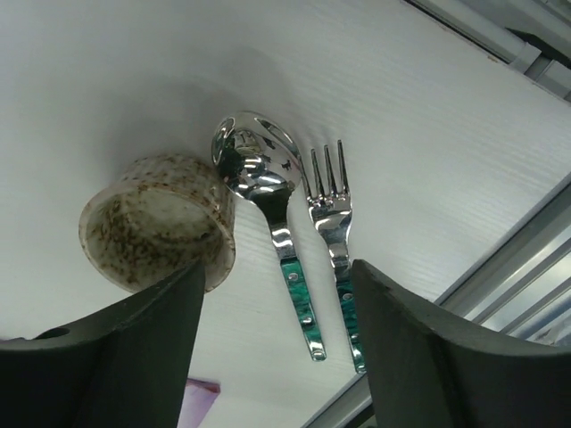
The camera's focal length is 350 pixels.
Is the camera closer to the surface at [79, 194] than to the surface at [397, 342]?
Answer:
no
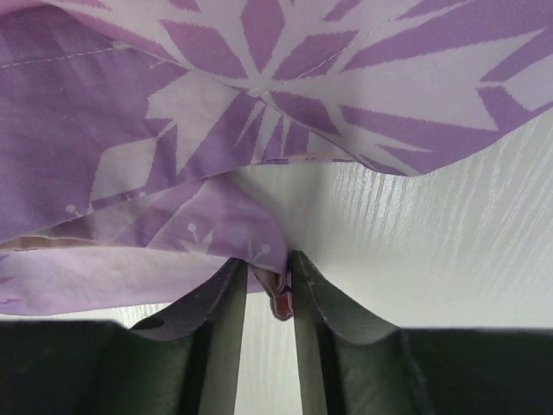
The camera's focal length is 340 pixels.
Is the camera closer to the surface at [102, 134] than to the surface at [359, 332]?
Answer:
no
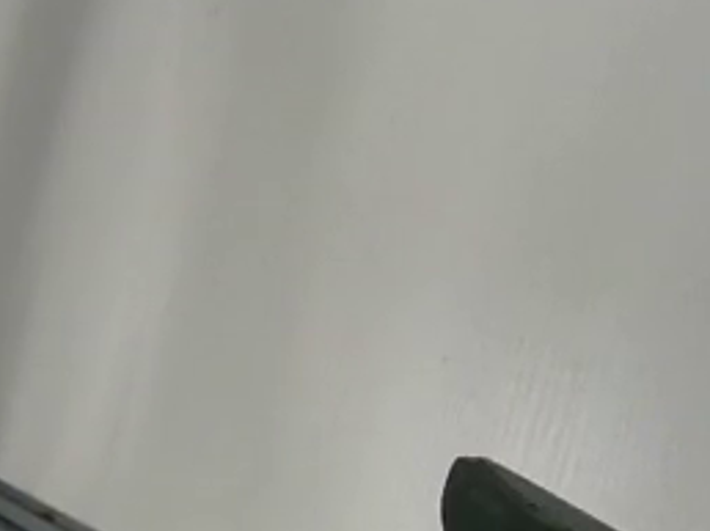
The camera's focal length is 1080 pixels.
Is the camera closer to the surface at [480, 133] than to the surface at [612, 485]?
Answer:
no
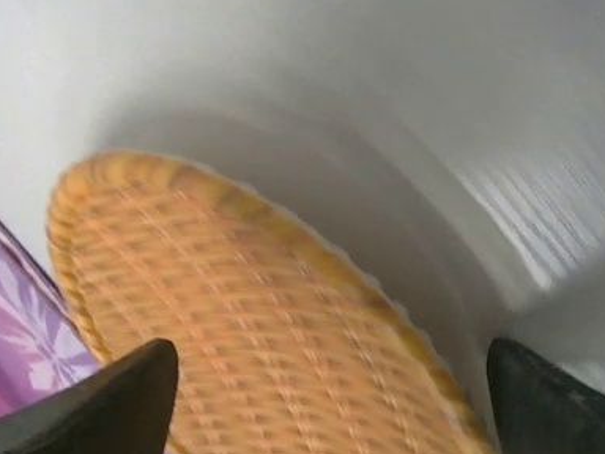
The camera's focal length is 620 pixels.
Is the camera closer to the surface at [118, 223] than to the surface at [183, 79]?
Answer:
no
